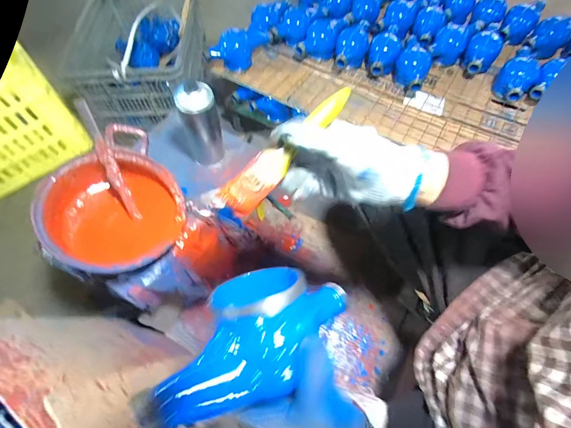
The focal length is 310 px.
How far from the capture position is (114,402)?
343 millimetres

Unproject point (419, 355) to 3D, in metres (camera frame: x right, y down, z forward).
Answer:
(0.190, 0.201, 0.440)

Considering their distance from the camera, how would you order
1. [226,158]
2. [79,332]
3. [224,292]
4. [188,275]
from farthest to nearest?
[226,158] > [188,275] > [79,332] > [224,292]

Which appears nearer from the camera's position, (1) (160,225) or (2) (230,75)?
(1) (160,225)

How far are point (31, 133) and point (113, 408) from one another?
0.88m

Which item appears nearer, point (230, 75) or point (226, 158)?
point (226, 158)

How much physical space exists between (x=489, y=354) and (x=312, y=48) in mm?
811

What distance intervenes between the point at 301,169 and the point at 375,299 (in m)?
0.53

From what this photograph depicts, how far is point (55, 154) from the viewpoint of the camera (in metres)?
0.97

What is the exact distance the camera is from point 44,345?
0.40 meters

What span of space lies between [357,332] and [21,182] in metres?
1.09

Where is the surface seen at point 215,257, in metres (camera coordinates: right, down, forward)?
(-0.143, 0.090, 0.637)

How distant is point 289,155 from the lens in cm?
31.4

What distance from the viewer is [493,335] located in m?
0.35

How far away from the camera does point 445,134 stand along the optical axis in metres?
0.76

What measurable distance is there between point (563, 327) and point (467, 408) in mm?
152

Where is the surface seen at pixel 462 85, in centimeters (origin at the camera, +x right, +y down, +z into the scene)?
(50.0, -36.4, 87.6)

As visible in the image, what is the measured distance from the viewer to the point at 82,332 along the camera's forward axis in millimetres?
488

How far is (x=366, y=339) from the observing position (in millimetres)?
718

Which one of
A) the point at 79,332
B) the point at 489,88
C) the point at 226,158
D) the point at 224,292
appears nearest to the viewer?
the point at 224,292

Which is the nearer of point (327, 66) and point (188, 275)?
point (188, 275)

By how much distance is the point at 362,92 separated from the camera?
840 mm

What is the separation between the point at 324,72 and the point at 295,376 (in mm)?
833
